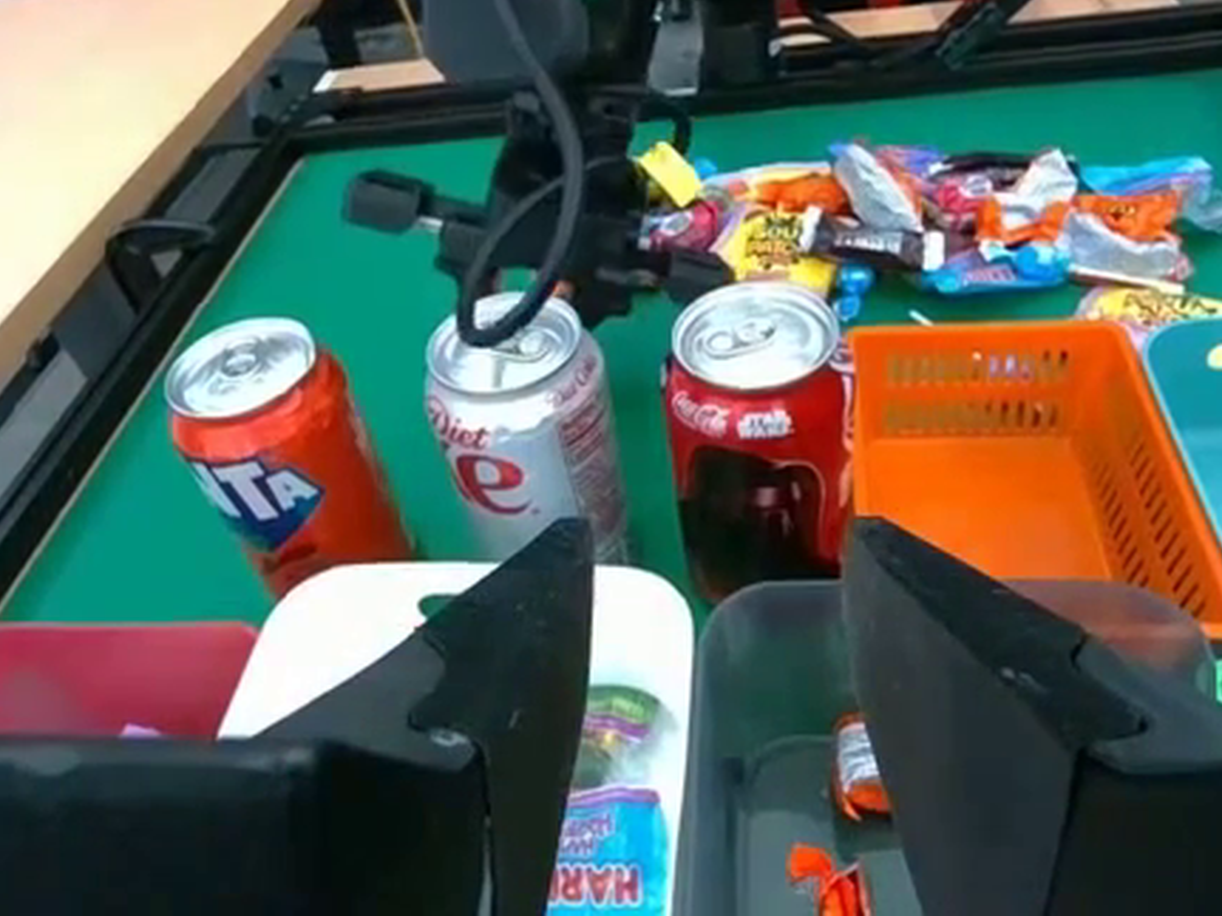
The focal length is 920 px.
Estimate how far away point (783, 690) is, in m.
0.303
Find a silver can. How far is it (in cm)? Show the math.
Location: (520, 392)
Opposite edges: (445, 454), (613, 427)
Size in pixels = sqrt((613 - 445)^2 + (454 - 427)^2) = 170 px
Real size ≈ 5.9 cm
Depth = focal length * real size / size in pixels = 920 * 5.9 / 170 = 31.9 cm
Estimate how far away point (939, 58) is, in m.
0.652
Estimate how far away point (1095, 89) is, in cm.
63.3
